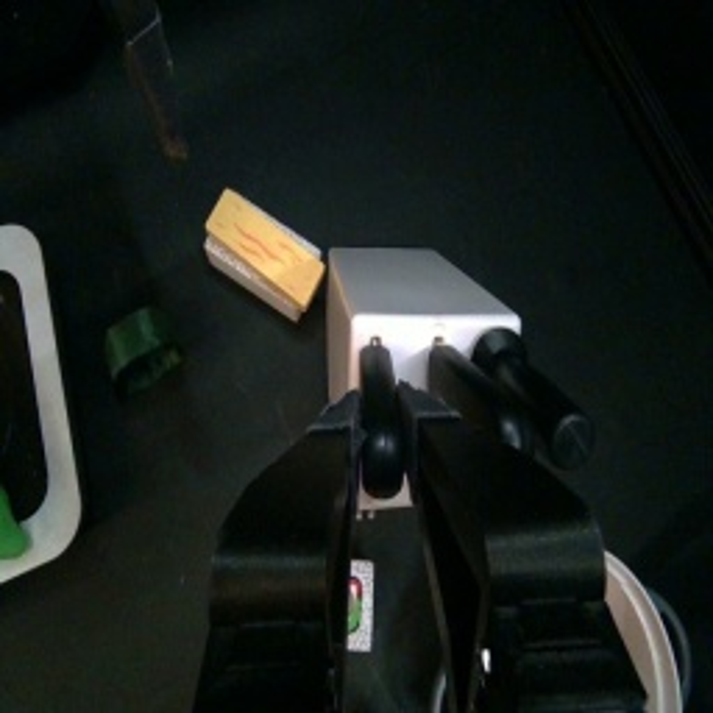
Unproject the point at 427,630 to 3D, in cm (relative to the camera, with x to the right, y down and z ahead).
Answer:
(4.3, 13.1, 27.4)

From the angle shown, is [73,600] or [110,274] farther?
[110,274]

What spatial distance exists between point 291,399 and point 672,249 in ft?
1.054

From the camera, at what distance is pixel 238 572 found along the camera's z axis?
0.236ft

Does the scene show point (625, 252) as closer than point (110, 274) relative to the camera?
No

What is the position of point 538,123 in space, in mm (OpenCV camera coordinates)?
(152, -146, 365)

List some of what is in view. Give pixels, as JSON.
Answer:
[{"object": "white knife block", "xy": [421, 293]}]

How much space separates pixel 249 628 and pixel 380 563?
220mm

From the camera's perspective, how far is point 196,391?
0.938ft

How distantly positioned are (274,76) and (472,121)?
0.162 meters

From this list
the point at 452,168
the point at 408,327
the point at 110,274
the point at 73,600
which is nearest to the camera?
the point at 408,327

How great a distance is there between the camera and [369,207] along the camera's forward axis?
329mm

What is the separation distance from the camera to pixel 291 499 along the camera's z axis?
0.279ft

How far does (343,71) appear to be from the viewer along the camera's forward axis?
35.2cm

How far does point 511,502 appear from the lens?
3.16 inches

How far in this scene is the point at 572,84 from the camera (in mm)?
379

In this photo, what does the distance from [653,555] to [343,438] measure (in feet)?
0.976

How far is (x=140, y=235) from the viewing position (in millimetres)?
302
